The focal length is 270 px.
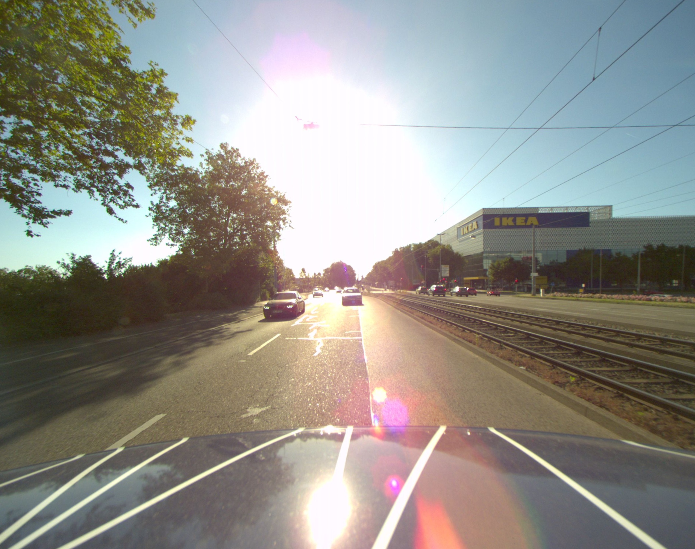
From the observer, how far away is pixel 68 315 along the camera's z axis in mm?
9638

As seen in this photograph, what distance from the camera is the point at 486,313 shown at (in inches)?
659

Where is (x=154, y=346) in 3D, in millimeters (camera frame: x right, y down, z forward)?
(-6097, 2293, 8632)

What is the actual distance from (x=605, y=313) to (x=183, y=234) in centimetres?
3026

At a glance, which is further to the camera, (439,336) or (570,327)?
(570,327)

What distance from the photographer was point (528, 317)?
13.4 meters

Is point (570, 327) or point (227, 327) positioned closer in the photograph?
point (570, 327)

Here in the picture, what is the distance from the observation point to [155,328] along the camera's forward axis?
12.6 metres

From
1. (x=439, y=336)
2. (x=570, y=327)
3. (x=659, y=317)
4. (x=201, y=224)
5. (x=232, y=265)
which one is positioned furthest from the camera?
(x=232, y=265)

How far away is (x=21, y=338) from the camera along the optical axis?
323 inches

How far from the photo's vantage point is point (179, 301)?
2537 centimetres

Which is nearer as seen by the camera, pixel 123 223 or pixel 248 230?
pixel 123 223

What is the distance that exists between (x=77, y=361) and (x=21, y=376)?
1.15 m

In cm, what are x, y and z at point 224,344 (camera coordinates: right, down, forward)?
(-387, 223, 858)

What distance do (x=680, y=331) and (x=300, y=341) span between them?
13.2 meters

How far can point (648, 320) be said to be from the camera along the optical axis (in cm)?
1235

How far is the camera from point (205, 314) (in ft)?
61.2

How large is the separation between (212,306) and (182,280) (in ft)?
23.8

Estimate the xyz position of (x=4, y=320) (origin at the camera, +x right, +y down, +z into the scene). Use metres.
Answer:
(-10.00, 1.36, 8.05)

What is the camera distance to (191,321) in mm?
15030

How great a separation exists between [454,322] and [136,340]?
511 inches

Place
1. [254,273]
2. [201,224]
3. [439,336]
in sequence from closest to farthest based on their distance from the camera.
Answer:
[439,336] → [201,224] → [254,273]

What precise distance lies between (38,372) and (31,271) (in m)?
114
